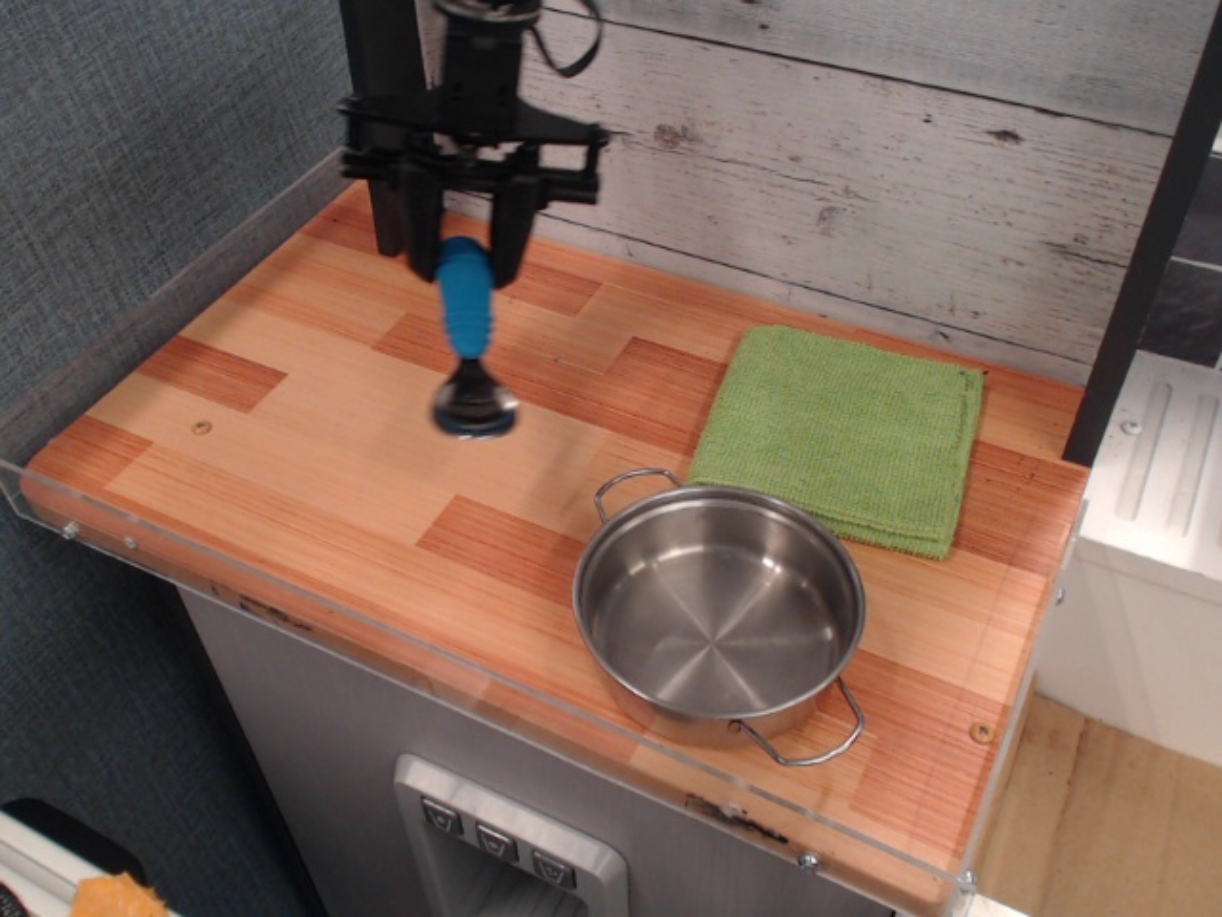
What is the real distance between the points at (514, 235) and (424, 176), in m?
0.042
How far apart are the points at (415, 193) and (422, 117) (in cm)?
2.8
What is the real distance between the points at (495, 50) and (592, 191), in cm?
6.9
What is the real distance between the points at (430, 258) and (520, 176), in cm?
5.0
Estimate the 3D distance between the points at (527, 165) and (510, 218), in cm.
2.1
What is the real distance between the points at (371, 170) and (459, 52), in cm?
6.0
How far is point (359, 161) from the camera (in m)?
0.444
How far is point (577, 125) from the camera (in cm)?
45.3
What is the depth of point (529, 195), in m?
0.450
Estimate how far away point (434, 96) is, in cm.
45.4
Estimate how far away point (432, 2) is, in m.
0.410
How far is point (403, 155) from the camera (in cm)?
45.0
